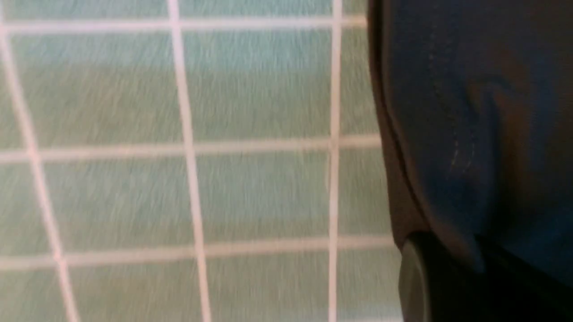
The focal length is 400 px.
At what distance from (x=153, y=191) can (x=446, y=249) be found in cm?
9.1

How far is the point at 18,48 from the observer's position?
116 millimetres

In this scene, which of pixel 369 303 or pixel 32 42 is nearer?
pixel 32 42

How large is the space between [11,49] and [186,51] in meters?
0.049

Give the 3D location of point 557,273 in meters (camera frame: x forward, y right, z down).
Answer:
(0.145, 0.096, 0.038)

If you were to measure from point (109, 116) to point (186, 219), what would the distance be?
4.1cm

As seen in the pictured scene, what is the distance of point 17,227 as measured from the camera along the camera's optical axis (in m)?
0.133

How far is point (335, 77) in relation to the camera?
12.7cm

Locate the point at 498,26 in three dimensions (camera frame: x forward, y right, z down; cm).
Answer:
(12.3, 6.4, -4.2)

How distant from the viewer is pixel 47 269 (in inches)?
5.44

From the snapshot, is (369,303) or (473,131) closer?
(473,131)

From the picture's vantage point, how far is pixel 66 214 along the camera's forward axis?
133mm

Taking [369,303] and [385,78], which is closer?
[385,78]

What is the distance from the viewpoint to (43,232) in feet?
0.439

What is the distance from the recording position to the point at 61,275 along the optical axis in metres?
0.139

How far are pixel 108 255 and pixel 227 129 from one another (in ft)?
0.198

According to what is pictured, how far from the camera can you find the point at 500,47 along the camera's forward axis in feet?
0.409

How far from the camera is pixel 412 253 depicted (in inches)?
4.27

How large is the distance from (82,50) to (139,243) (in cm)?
6.4

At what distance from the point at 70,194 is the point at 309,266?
84 millimetres

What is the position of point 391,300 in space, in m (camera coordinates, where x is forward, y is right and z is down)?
(0.154, 0.039, 0.051)
